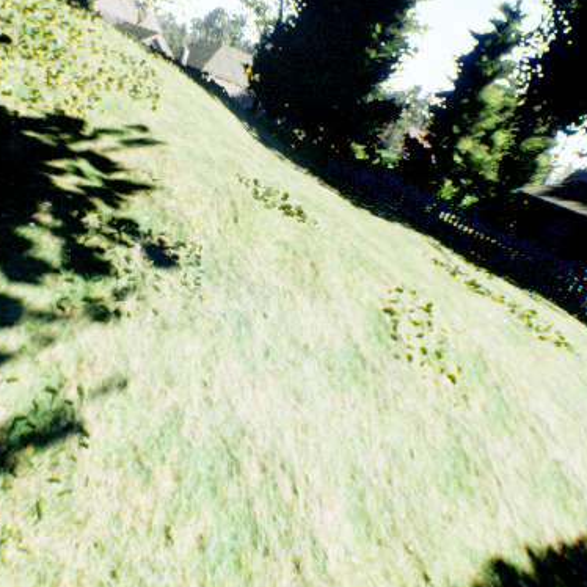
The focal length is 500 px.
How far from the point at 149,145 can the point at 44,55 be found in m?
2.75

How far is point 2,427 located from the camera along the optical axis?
12.0ft

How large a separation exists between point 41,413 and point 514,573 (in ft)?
15.1

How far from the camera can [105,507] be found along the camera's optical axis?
3763mm

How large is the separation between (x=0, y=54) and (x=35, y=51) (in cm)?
57

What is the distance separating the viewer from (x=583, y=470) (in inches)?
288

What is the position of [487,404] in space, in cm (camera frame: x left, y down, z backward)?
(-231, 128, -685)

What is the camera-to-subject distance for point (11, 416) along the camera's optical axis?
12.2 feet

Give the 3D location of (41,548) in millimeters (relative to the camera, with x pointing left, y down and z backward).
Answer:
(1659, 1635, -3397)

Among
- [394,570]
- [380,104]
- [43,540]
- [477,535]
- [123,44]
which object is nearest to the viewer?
[43,540]

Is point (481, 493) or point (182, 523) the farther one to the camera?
point (481, 493)

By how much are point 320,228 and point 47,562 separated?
5638 mm

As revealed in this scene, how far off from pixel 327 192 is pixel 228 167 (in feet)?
11.2

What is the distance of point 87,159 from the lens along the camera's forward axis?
6551 millimetres

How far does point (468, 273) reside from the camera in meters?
11.4

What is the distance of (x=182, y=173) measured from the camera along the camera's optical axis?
684 cm

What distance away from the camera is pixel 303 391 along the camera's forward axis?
5.42 m

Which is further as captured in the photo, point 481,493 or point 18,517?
point 481,493

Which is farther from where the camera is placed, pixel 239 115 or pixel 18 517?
pixel 239 115

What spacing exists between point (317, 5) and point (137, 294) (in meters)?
38.7

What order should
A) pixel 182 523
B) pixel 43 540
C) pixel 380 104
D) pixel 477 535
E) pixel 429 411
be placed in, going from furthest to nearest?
pixel 380 104 → pixel 429 411 → pixel 477 535 → pixel 182 523 → pixel 43 540

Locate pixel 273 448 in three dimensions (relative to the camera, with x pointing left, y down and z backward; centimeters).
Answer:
(22, 136, -486)

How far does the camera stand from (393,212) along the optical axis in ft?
50.3
